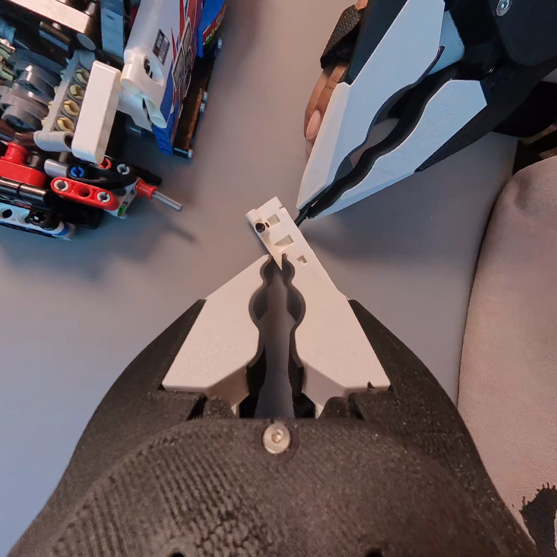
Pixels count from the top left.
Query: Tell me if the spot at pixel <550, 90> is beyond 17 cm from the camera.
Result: yes
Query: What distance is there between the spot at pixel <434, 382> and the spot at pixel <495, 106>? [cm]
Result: Approximately 14.3 cm.
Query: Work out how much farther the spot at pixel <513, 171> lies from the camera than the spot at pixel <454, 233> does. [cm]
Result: 3.3 cm behind.
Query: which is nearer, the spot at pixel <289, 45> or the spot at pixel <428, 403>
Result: Pretty sure it's the spot at pixel <428, 403>.
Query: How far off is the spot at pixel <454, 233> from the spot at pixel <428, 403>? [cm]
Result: approx 20.2 cm
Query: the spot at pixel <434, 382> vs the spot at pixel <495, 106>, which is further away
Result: Farther: the spot at pixel <495, 106>
